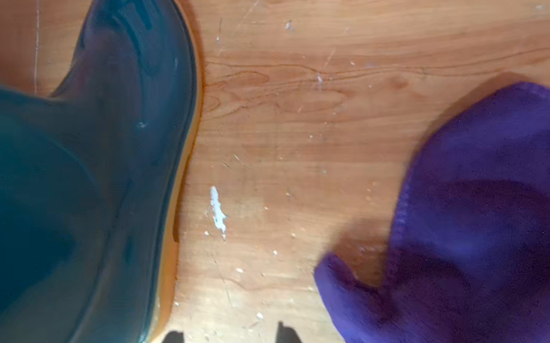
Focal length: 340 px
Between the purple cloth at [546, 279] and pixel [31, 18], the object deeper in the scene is pixel [31, 18].
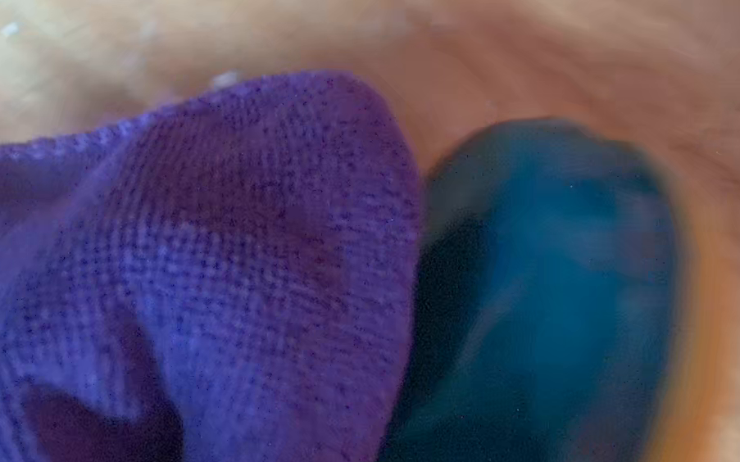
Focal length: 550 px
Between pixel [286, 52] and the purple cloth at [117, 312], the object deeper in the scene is pixel [286, 52].
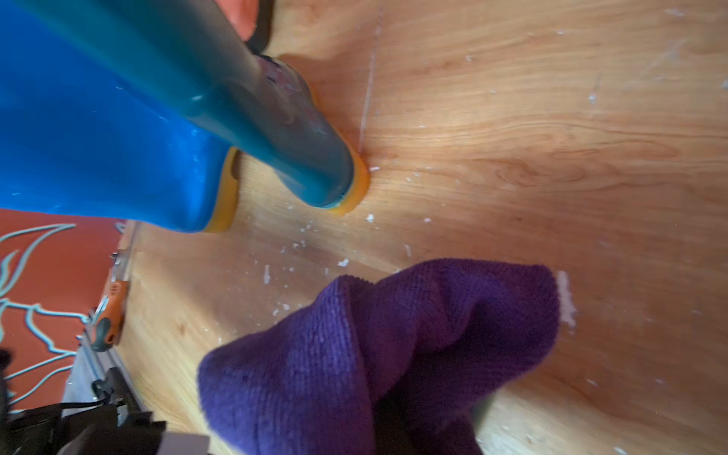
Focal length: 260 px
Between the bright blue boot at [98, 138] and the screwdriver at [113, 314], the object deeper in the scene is the screwdriver.
